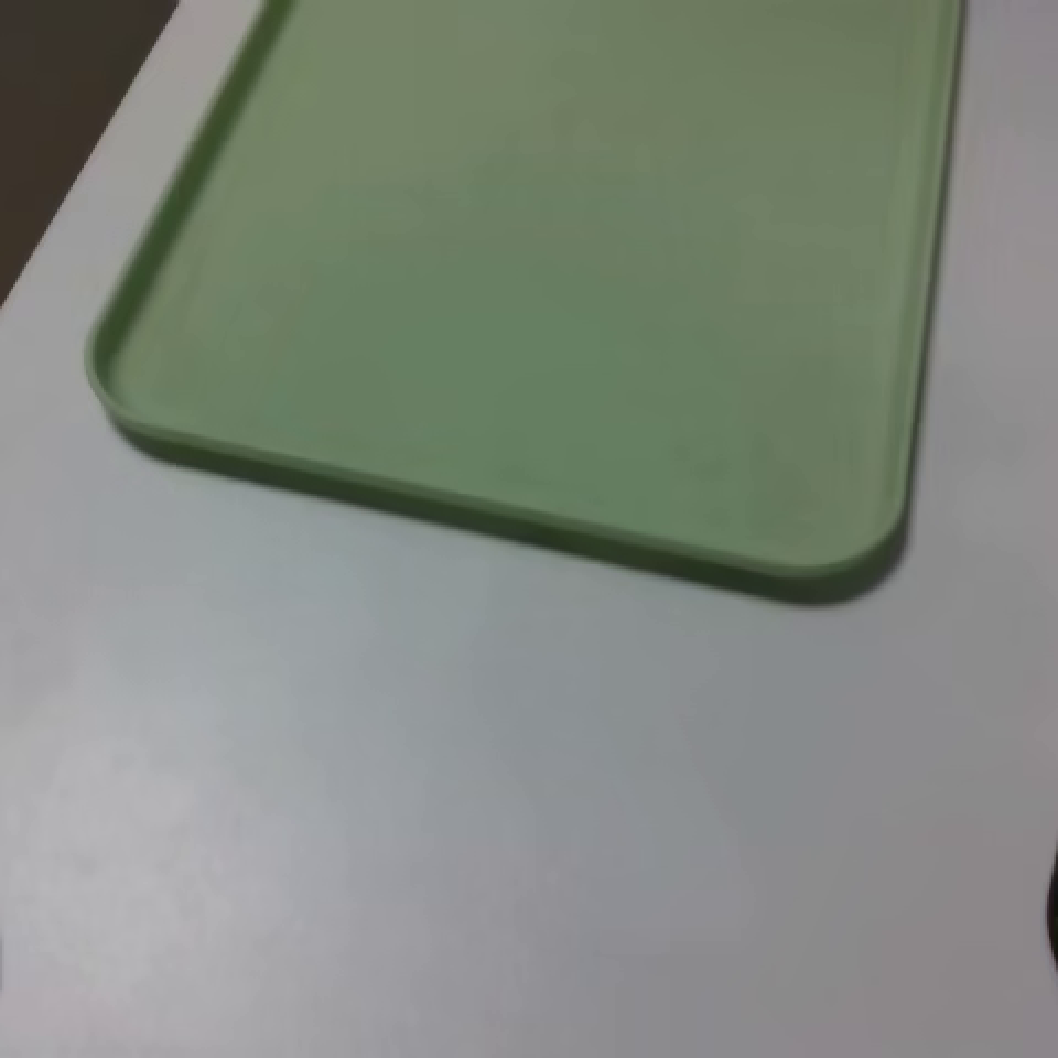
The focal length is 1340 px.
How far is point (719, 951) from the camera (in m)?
0.351
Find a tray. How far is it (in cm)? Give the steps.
Location: (563, 274)
Edge pixels: (155, 218), (926, 304)
Size in pixels = √((926 - 155)² + (304 - 218)²) = 776 px
True size ≈ 27.2 cm
Depth = focal length × true size / size in pixels = 1340 × 27.2 / 776 = 47.0 cm
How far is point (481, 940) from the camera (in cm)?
35.2
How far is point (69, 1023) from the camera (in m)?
0.341
